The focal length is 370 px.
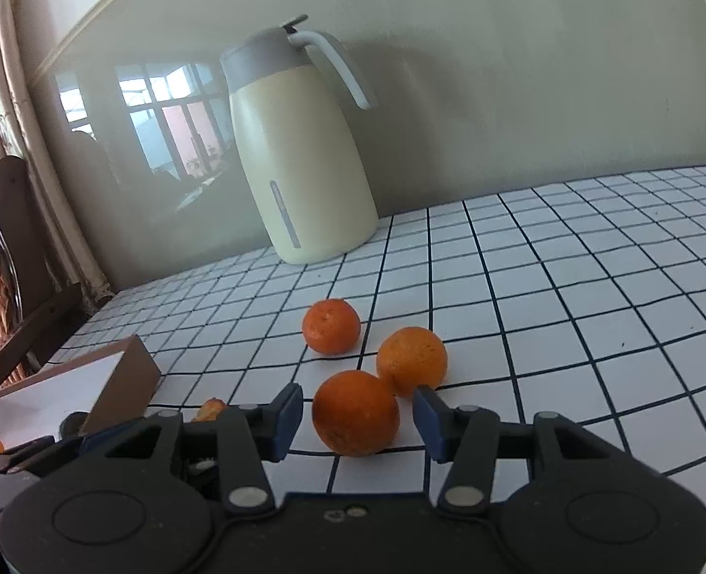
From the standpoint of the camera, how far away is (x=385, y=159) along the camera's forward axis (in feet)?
1.557

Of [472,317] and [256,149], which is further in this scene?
[256,149]

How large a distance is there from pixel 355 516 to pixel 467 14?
514mm

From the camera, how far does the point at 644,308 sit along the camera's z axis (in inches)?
7.18

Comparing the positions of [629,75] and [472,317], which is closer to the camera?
[472,317]

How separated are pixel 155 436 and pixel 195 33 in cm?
57.7

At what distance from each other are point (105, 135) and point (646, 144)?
2.925 ft

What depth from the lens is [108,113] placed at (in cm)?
50.0

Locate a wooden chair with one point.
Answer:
(3, 277)

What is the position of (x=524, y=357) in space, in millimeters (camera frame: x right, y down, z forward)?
(99, 40, 192)

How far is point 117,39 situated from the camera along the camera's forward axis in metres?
0.429

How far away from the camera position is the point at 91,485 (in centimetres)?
4.8

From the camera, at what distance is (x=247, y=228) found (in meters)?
0.563

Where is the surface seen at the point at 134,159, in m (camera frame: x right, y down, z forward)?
(-0.385, -0.229, 0.538)

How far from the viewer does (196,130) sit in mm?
499

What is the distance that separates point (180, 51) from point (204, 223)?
0.968ft

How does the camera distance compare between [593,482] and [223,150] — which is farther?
[223,150]

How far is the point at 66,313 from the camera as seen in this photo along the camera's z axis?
0.579 meters
